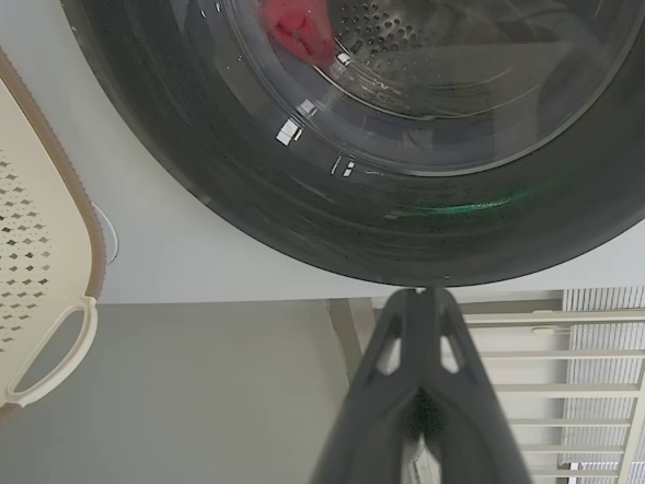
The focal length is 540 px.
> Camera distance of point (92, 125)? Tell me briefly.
Estimated at 18.4 inches.
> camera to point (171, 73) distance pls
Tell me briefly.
The camera is 16.8 inches from point (171, 73).
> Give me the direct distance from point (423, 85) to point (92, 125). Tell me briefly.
That's roughly 10.8 inches.
